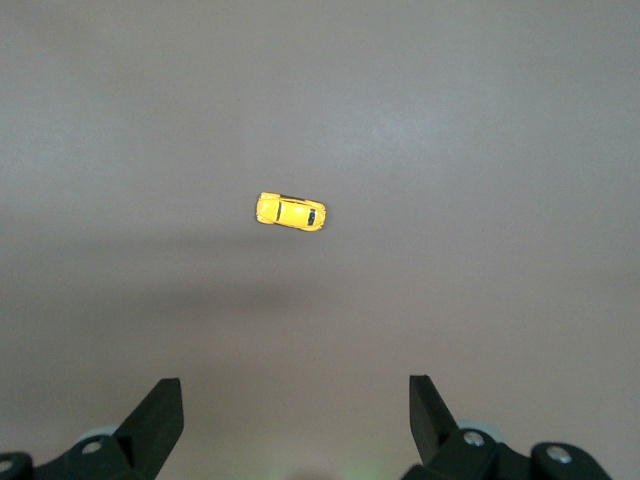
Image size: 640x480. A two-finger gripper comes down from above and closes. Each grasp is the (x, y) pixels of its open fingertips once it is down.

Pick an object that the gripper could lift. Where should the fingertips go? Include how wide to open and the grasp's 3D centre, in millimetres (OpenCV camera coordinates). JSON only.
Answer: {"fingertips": [[288, 230], [295, 192]], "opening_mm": 61, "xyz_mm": [-47, -46, 601]}

